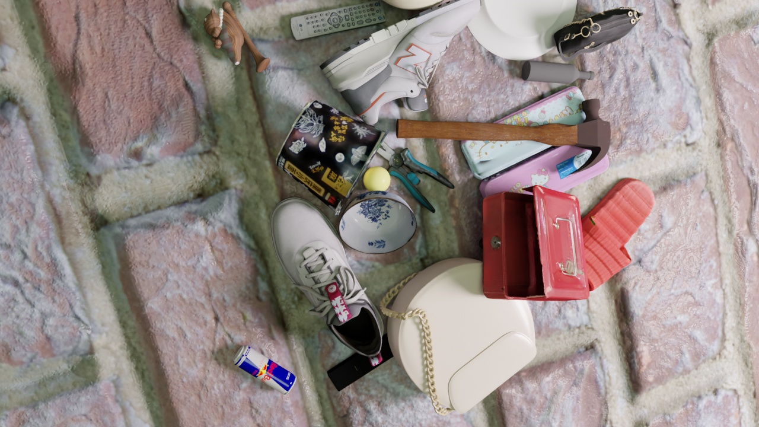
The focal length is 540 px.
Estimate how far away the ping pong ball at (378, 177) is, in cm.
80.0
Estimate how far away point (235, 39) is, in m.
0.717
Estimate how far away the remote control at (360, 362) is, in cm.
84.9
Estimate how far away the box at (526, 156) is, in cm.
84.9
